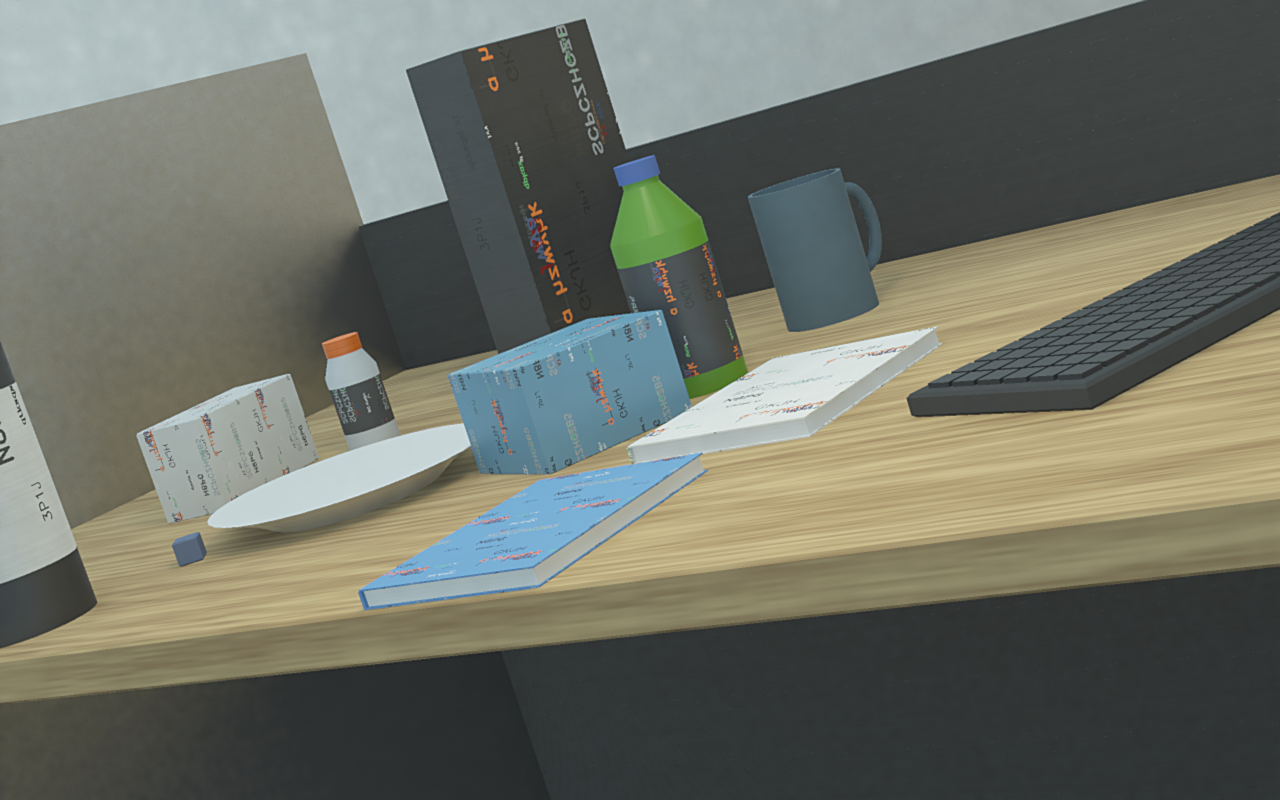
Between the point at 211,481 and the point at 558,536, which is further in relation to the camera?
the point at 211,481

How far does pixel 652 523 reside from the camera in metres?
1.00

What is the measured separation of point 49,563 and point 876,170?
2.614ft

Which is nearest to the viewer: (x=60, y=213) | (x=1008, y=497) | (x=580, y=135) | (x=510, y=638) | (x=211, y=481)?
(x=1008, y=497)

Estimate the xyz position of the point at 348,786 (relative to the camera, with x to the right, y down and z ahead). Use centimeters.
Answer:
(-28.3, 37.5, 184.4)

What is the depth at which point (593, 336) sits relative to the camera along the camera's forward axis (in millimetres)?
1234

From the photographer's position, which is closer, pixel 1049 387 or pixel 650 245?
pixel 1049 387

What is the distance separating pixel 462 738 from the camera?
1989 millimetres

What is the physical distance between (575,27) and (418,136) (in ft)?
7.24

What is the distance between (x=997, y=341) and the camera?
1.19m

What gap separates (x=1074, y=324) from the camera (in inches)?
42.40

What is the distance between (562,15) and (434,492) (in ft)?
8.86

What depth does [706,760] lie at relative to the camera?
77.26 inches

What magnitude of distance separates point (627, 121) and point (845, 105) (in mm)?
2275

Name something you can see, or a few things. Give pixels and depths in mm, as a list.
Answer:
- bottle (358, 393): 1542 mm
- box (529, 176): 1494 mm

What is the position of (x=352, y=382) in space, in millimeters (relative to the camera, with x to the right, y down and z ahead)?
(-233, -14, 1540)

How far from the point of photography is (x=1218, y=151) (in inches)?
59.38

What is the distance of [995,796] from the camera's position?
1.80 meters
